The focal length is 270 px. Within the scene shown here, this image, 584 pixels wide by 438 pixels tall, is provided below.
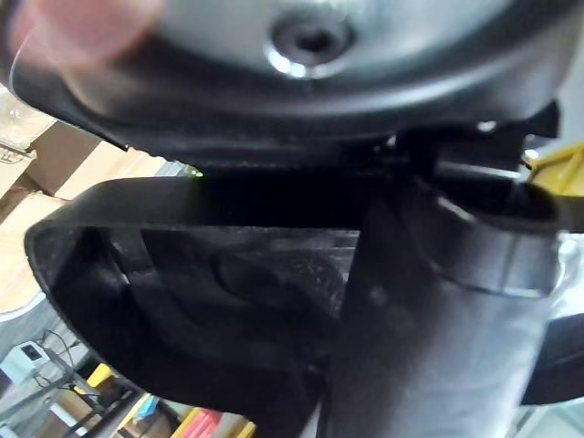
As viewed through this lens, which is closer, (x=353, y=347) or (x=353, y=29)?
(x=353, y=29)

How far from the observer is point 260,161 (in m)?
0.083

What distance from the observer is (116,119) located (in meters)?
0.067

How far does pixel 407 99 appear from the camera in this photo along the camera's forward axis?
1.92 inches

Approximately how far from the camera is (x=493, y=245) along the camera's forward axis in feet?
0.148

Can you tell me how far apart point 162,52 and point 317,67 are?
0.027 meters

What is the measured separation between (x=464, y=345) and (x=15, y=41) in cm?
18.4

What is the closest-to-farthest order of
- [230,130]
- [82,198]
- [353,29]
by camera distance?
[353,29] → [230,130] → [82,198]

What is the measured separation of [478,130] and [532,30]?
1.8 cm

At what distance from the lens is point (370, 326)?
2.64 inches

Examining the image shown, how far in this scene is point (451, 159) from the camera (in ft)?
0.171

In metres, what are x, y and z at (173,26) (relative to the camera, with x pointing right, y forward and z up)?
(-0.021, 0.044, 0.033)

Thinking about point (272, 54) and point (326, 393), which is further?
point (326, 393)

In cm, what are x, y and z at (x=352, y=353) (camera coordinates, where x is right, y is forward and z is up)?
(1.3, 7.2, -3.2)

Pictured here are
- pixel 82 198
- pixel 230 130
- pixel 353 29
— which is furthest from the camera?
pixel 82 198

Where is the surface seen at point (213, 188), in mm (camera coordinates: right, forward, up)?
(-35, 106, 18)

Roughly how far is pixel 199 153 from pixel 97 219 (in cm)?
7.1

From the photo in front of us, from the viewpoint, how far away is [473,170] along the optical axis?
50 mm

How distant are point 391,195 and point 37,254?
0.583ft

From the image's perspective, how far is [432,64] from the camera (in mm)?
43

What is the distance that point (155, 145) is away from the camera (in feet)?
0.240
